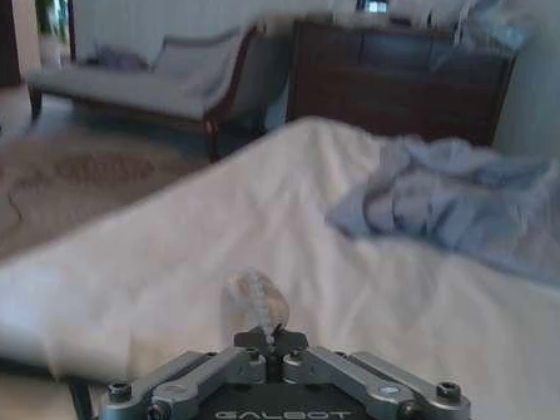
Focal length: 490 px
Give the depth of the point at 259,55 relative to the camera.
It's about 2.836 meters away.
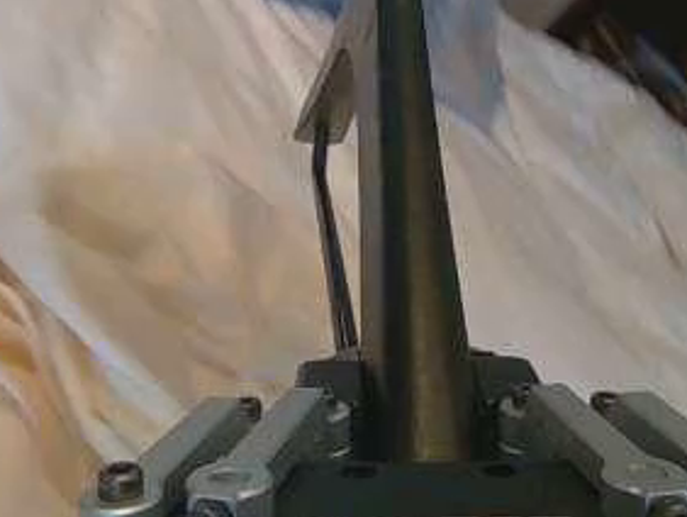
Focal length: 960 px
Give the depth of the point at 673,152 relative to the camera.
It's about 1.564 meters away.
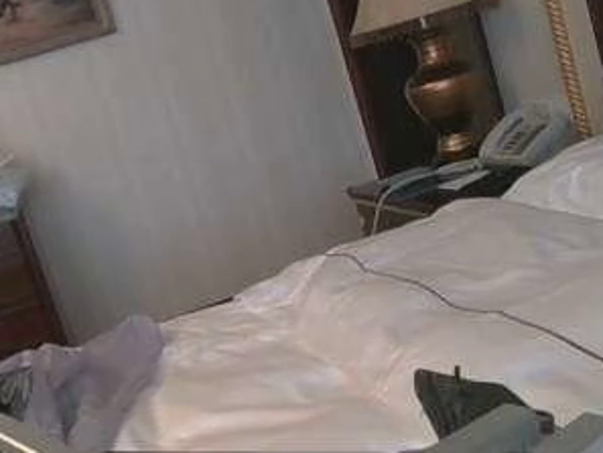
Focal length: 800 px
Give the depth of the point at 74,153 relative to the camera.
It's about 3.376 meters away.
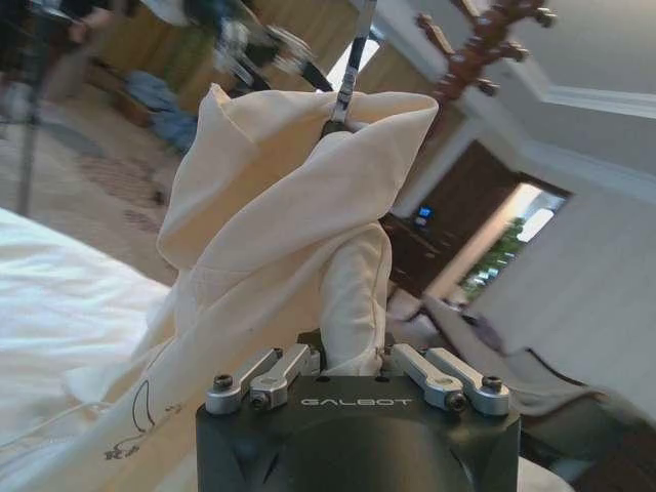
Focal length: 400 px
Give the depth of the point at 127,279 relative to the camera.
It's about 0.728 meters away.
